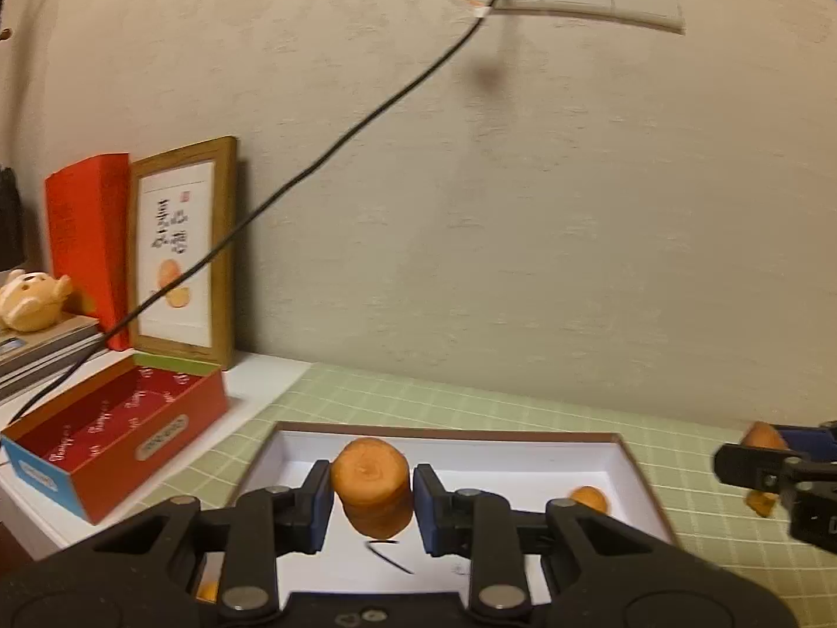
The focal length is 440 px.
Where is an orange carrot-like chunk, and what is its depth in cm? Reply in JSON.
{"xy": [371, 475], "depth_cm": 14.9}
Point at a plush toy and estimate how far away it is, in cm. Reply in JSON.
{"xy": [26, 302], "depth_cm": 60.4}
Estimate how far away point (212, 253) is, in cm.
38.3
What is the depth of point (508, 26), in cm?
38.6
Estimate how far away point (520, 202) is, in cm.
47.6
